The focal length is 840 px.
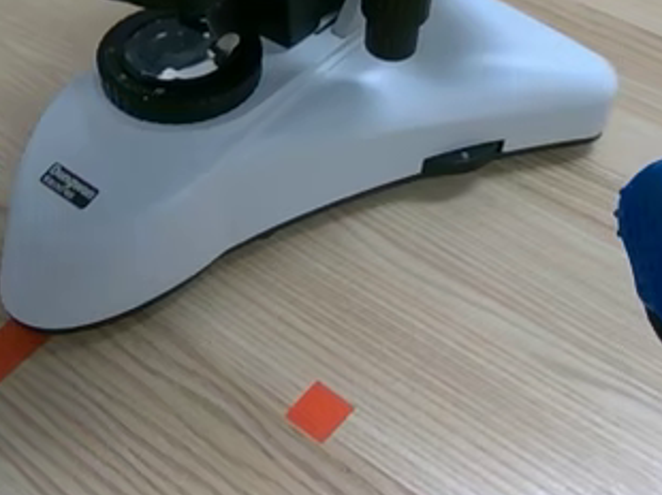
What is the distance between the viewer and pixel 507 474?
318mm

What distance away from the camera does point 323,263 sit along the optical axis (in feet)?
1.231

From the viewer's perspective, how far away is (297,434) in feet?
1.066

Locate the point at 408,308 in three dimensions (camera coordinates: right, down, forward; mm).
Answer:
(34, 26, 362)

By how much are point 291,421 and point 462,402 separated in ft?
0.222

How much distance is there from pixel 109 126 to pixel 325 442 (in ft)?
0.482

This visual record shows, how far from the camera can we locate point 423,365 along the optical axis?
0.345 m

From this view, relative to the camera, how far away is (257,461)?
0.318 m

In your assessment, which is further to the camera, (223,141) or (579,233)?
(579,233)

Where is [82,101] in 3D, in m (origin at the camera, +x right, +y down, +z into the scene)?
(-0.100, -0.059, 0.337)

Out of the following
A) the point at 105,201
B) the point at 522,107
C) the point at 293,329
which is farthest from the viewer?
the point at 522,107

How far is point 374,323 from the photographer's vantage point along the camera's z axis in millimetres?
357

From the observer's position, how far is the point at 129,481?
1.022ft

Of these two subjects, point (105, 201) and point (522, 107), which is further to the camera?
point (522, 107)

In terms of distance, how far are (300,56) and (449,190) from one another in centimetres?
10.4

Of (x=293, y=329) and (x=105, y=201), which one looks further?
(x=293, y=329)

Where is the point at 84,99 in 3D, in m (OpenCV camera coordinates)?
(-0.100, -0.060, 0.338)

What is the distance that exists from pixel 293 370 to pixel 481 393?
0.248ft

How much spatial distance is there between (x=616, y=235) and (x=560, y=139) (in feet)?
0.183

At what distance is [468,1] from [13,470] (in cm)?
29.0

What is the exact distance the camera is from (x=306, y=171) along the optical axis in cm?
35.3

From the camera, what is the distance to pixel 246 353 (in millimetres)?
345

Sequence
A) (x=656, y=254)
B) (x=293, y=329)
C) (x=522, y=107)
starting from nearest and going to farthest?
(x=656, y=254) < (x=293, y=329) < (x=522, y=107)
